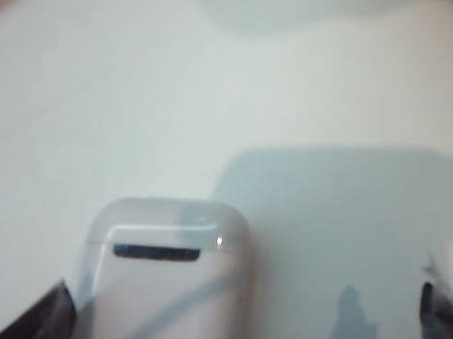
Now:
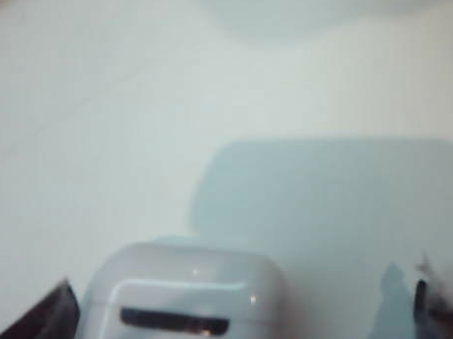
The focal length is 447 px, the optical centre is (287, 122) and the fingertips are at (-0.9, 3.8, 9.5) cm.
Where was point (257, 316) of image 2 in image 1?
[222, 249]
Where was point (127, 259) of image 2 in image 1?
[119, 210]
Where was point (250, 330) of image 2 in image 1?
[217, 257]
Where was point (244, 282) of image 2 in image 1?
[214, 224]
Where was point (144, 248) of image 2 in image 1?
[133, 202]
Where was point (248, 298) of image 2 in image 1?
[217, 235]
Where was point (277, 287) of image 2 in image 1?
[241, 227]
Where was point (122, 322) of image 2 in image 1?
[115, 255]
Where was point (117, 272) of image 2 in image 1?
[111, 220]
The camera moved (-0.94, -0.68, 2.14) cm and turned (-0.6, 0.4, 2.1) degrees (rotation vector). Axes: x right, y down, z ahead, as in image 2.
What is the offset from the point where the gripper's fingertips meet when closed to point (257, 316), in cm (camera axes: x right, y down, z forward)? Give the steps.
Same point in image 1: (222, 249)
Lens distortion: small
With the camera's turn undone = (222, 249) rotated by (0.6, -0.4, -2.1) degrees = (224, 246)
Shift in y = 246 - 316 = -70 px
Pixels from centre = 246 - 122 = 124 px
Depth = (focal length · move down - pixels from centre · move ahead) / shift = (447 · (-0.68) - 124 · 2.14) / (-70) = (-303.96 - 265.36) / (-70) = -569.32 / (-70) = 8.1 cm
Right of the camera = (x - centre x) · depth / focal length = (257 - 287) · 8.1 / 447 = -0.5 cm
Down from the camera = (y - centre y) · depth / focal length = (316 - 122) · 8.1 / 447 = 3.5 cm
From the fingertips = (right, down, depth) - fingertips = (-0.5, 3.5, 8.1) - (-0.9, 3.8, 9.5) = (0.4, -0.3, -1.4) cm
Between the fingers? yes
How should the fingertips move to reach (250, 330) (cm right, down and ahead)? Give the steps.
Same point in image 1: (217, 257)
Lens distortion: small
With the camera's turn undone = (217, 257) rotated by (0.6, -0.4, -2.1) degrees = (219, 255)
Shift in y = 255 - 330 = -75 px
Pixels from centre = 255 - 122 = 133 px
Depth = (focal length · move down - pixels from centre · move ahead) / shift = (447 · (-0.68) - 133 · 2.14) / (-75) = (-303.96 - 284.62) / (-75) = -588.58 / (-75) = 7.8 cm
Right of the camera = (x - centre x) · depth / focal length = (250 - 287) · 7.8 / 447 = -0.6 cm
Down from the camera = (y - centre y) · depth / focal length = (330 - 122) · 7.8 / 447 = 3.6 cm
From the fingertips = (right, down, depth) - fingertips = (-0.6, 3.6, 7.8) - (-0.9, 3.8, 9.5) = (0.3, -0.2, -1.7) cm
Between the fingers? yes
